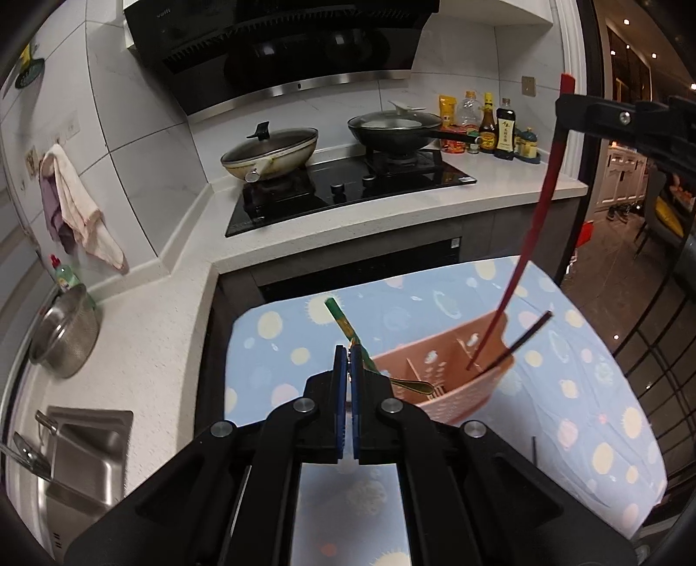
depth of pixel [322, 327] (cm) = 47.6
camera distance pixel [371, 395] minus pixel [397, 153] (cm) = -72.7
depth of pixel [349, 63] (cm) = 73.9
